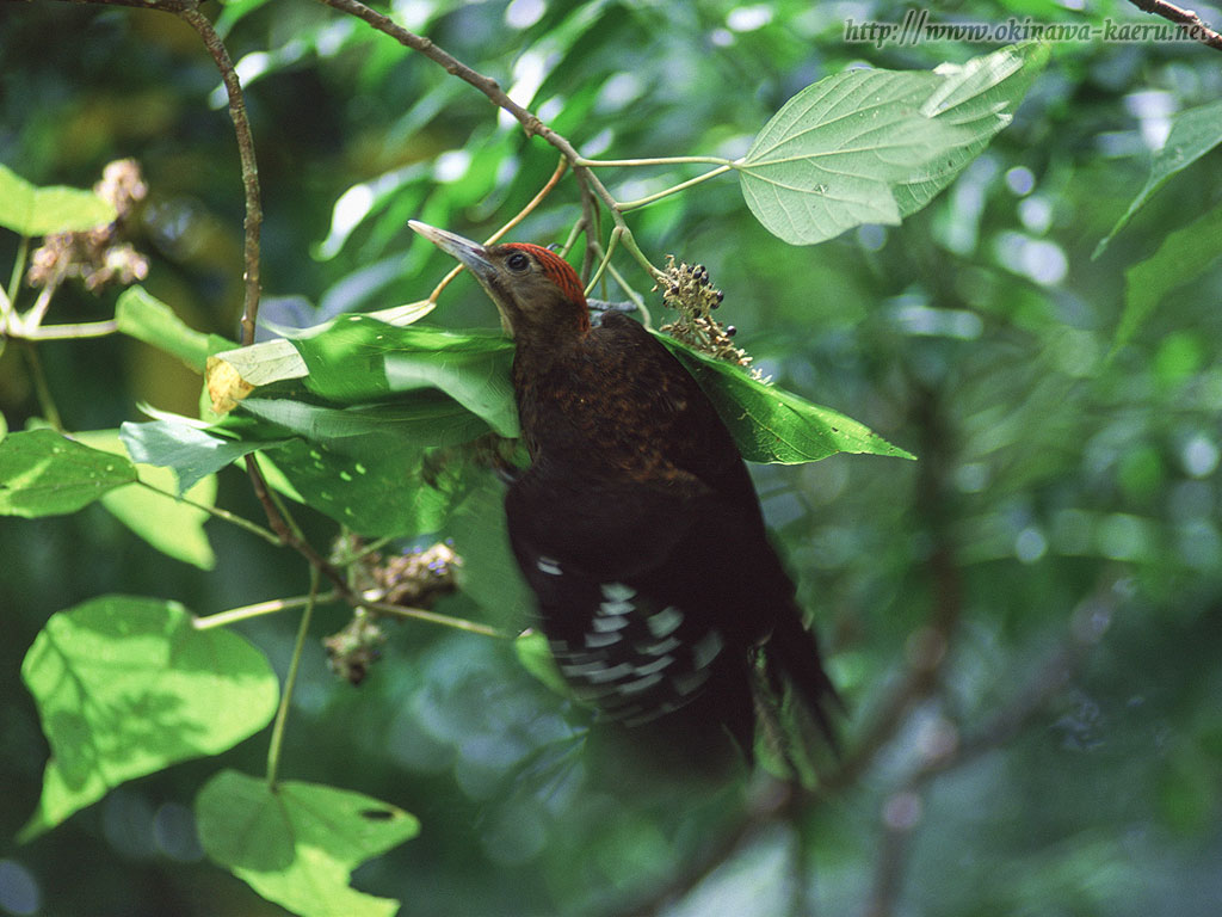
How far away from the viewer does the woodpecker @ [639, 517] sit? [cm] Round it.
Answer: Around 51 centimetres.
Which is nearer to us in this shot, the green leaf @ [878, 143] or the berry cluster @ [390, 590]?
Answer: The green leaf.
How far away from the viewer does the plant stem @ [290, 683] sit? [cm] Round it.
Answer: Around 64 centimetres.
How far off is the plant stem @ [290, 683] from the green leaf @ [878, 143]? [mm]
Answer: Around 327 millimetres.
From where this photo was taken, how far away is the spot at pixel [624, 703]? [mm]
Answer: Around 536 millimetres.
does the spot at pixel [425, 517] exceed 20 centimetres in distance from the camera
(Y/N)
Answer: Y.
